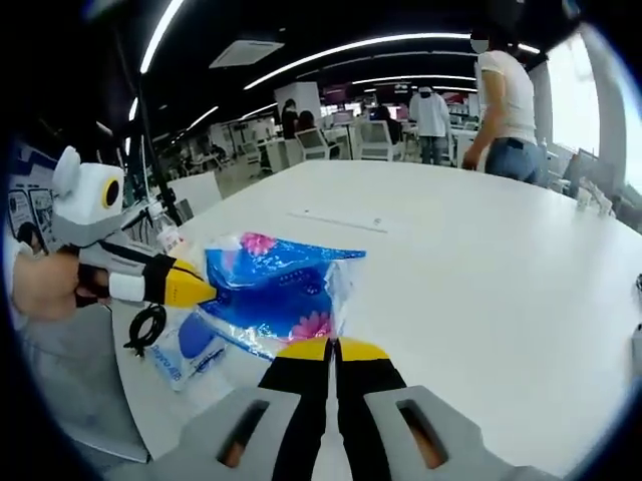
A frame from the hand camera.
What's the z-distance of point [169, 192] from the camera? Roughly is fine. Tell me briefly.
From the lens, point [169, 192] is about 0.68m away.
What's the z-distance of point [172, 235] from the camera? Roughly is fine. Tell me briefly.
From the lens, point [172, 235] is about 0.35m away.
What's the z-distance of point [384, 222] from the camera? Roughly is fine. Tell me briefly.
From the lens, point [384, 222] is about 0.45m away.
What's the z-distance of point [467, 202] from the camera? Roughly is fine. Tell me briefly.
From the lens, point [467, 202] is about 0.48m away.
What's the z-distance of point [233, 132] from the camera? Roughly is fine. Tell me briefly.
From the lens, point [233, 132] is about 4.91m away.
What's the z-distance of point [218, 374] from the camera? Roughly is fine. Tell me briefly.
From the lens, point [218, 374] is about 0.21m away.
